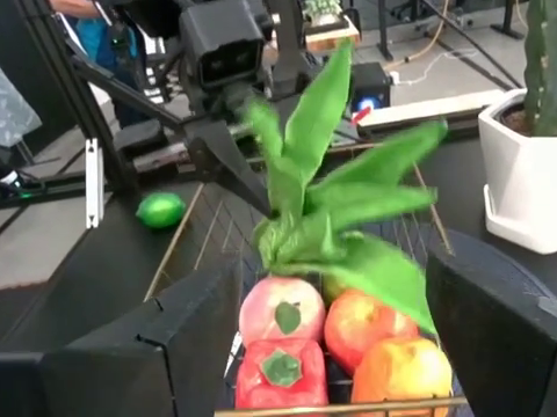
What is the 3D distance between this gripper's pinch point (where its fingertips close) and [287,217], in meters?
0.129

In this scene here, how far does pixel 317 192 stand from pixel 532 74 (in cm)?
27.2

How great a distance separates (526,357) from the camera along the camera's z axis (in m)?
0.062

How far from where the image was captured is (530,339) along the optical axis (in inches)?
2.39

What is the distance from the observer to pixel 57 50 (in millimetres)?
568

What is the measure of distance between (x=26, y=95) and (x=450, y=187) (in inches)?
141.59

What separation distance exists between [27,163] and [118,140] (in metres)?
3.197

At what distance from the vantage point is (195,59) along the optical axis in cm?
24.3

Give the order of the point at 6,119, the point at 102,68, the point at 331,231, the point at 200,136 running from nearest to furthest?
the point at 331,231, the point at 200,136, the point at 102,68, the point at 6,119

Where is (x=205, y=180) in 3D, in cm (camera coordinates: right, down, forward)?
(-5.5, -2.2, 29.3)

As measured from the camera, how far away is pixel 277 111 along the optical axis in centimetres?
26.8

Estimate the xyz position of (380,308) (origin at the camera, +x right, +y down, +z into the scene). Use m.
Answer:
(0.072, 0.071, 0.262)

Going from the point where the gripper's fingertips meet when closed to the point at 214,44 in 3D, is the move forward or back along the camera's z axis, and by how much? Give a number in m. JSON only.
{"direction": "forward", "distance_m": 0.127}

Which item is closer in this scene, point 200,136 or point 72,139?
point 200,136

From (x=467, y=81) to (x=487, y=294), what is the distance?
3.259m

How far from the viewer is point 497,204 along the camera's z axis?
0.398m

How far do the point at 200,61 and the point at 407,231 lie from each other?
32.1 cm

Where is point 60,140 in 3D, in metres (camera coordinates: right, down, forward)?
(-1.988, -0.624, 3.585)

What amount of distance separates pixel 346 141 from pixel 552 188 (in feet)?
1.110

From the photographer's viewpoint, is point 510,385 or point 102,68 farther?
point 102,68

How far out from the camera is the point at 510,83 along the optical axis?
263.9 centimetres

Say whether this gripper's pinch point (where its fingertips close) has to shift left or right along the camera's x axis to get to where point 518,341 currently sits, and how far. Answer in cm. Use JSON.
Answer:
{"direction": "right", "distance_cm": 2.4}

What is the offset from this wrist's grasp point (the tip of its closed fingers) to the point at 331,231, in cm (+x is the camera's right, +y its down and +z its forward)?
(1.3, -0.5, 11.1)

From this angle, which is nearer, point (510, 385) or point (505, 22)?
point (510, 385)

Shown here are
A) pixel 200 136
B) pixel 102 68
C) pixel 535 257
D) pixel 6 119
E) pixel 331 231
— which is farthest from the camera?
pixel 6 119

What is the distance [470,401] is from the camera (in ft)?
0.264

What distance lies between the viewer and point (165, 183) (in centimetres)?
69.5
